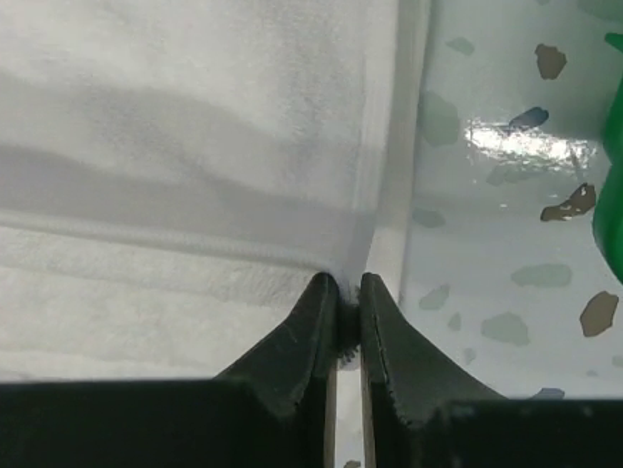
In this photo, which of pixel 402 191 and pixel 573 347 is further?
pixel 573 347

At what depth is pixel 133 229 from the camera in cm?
20.7

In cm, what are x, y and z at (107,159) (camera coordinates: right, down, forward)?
(-6.9, -2.6, 19.6)

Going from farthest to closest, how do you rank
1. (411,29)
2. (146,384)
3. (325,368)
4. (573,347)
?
(573,347)
(411,29)
(325,368)
(146,384)

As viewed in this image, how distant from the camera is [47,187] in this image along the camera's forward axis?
20.7 centimetres

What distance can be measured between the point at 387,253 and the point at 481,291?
1.56 inches

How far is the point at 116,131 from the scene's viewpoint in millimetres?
191

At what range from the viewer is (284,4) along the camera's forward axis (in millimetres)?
158

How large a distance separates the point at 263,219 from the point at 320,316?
8.2 cm

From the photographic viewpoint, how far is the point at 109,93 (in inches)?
7.30

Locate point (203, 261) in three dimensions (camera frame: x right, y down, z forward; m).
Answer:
(-0.039, 0.010, 0.206)

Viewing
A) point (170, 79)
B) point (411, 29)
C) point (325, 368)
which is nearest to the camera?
point (325, 368)

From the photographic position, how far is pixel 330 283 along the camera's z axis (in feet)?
0.44

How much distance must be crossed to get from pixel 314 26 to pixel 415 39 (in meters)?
0.03

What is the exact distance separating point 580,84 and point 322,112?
0.08 meters

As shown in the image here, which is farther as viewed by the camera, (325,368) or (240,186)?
(240,186)

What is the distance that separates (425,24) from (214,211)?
92 millimetres

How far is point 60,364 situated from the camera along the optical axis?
9.90 inches

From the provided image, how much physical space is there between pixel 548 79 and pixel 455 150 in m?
0.04

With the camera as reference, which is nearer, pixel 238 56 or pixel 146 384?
pixel 146 384

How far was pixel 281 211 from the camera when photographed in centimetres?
18.4

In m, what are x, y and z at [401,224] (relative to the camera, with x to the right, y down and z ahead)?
(0.031, -0.003, 0.188)

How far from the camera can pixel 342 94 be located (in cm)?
16.3
